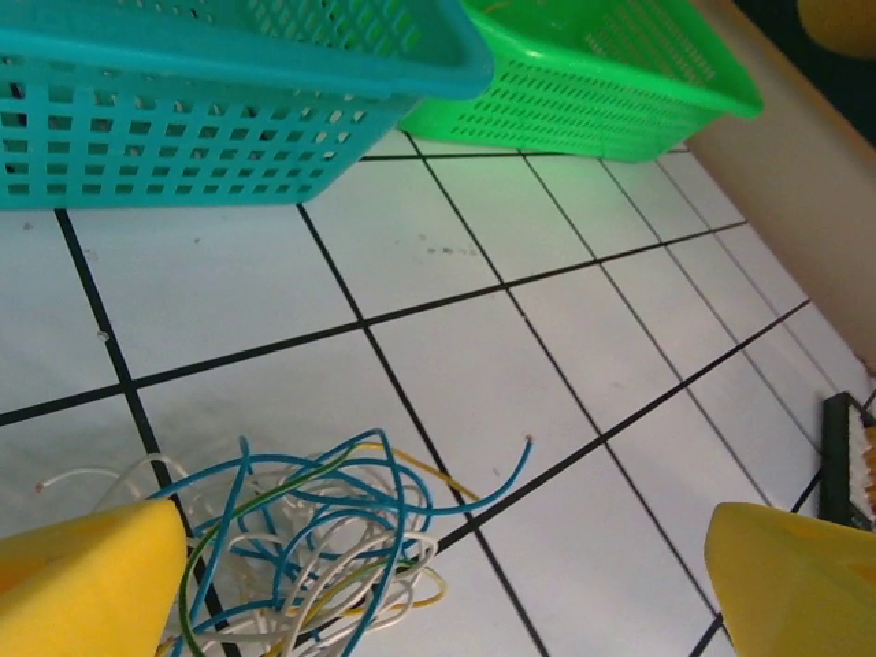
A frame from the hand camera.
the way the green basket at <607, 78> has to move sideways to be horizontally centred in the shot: left.
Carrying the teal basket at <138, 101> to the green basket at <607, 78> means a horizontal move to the right in the frame.
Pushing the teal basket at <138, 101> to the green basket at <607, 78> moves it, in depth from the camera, farther
